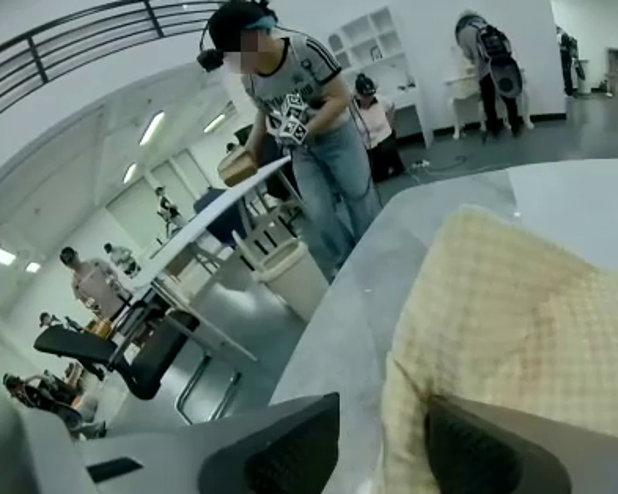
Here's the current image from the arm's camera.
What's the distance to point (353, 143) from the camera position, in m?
About 1.093 m

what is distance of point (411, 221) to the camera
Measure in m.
About 0.313 m

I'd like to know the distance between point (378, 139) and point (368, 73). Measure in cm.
About 147.3 cm

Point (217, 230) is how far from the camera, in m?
About 1.850 m

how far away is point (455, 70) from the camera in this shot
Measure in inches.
About 94.6 in

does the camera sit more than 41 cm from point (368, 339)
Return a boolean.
False

